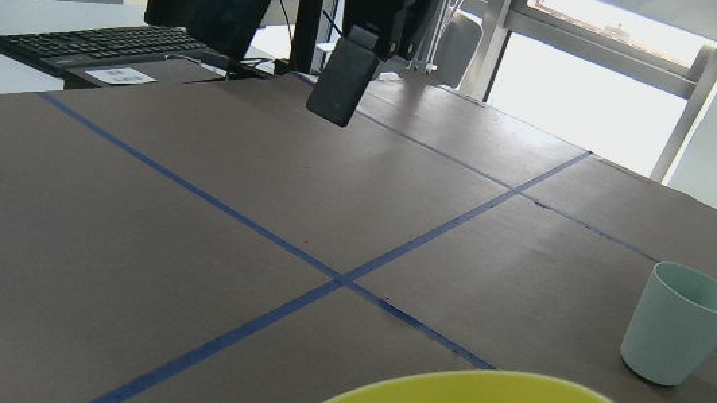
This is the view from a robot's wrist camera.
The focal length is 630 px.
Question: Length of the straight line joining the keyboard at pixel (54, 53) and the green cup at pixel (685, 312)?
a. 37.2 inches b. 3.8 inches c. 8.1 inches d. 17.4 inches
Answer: a. 37.2 inches

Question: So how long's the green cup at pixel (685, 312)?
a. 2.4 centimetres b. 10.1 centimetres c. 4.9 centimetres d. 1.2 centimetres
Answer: b. 10.1 centimetres

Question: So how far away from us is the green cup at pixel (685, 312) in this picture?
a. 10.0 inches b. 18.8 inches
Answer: b. 18.8 inches

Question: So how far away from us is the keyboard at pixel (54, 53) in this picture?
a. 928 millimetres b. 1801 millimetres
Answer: a. 928 millimetres

